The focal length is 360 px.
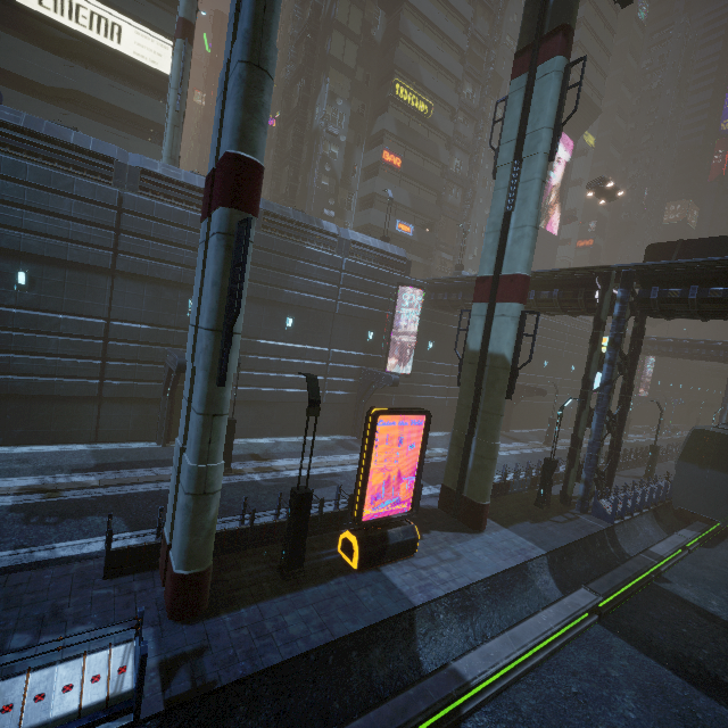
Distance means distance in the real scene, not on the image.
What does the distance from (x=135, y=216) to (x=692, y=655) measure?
87.6ft

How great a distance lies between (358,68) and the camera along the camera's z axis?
35969mm

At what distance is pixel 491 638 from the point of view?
9555 mm

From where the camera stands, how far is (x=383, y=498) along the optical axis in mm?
16266

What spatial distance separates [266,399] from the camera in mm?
21938

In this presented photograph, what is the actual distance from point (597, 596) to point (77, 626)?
14.6 m

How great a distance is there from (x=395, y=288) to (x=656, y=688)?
22471mm

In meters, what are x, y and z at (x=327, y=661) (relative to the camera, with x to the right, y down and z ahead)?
(-0.82, 6.63, 8.11)

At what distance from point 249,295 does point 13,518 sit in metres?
13.4

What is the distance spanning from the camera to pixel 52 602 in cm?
818

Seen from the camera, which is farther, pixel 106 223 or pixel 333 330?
pixel 333 330

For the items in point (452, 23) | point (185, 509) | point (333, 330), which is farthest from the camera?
point (452, 23)

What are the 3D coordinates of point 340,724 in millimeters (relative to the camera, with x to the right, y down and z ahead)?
(-441, 6808, 6883)

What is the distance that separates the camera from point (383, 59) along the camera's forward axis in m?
35.9

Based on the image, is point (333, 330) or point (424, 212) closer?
point (333, 330)

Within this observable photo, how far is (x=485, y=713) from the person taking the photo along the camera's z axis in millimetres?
8266

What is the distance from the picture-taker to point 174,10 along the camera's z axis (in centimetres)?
2722

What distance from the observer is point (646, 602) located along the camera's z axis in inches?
528

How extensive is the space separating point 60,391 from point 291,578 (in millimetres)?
14059

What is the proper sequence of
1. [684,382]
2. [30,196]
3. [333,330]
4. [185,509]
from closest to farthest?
[185,509], [30,196], [333,330], [684,382]

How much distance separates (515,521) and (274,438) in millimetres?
14062

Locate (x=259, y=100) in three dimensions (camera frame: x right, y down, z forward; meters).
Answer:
(-2.14, -5.43, 7.50)

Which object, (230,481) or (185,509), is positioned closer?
(185,509)
